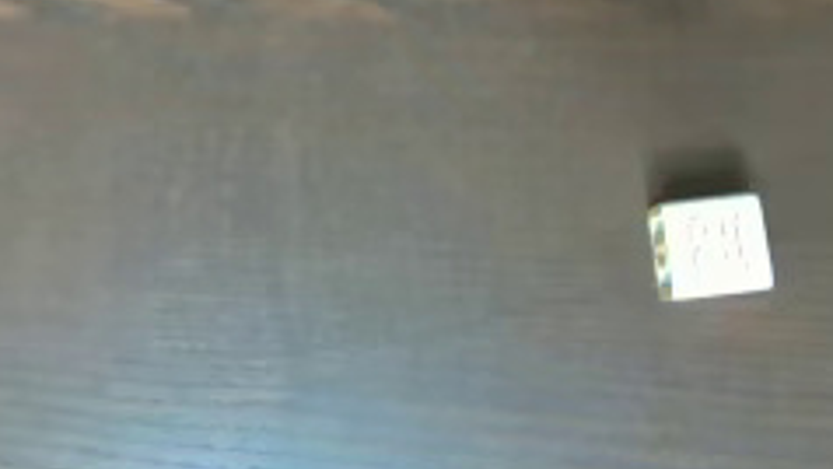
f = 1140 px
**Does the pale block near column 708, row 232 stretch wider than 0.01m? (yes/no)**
Yes

